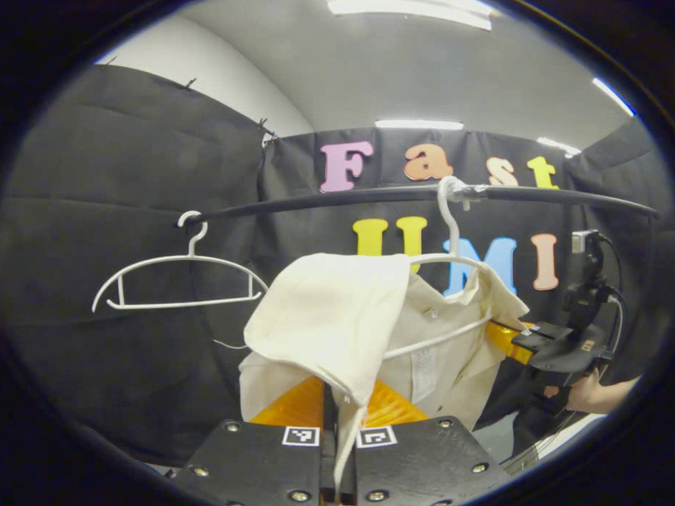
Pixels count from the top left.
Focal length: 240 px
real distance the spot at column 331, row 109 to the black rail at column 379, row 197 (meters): 2.601
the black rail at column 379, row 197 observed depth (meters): 0.263
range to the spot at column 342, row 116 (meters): 2.259
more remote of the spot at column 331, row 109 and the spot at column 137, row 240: spot at column 331, row 109
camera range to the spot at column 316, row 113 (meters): 2.225
